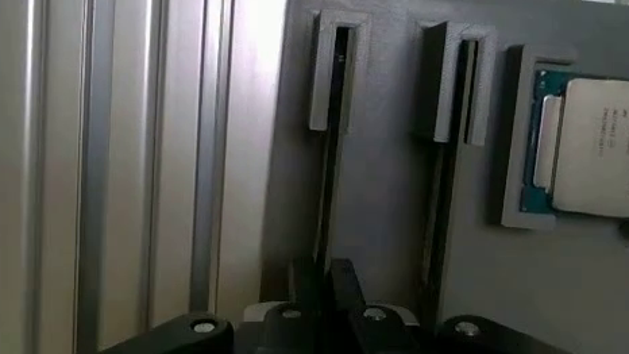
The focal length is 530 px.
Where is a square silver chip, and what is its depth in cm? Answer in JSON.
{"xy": [620, 133], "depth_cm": 16.0}
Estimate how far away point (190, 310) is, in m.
0.185
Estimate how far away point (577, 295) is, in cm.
17.6
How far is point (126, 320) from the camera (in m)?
0.184
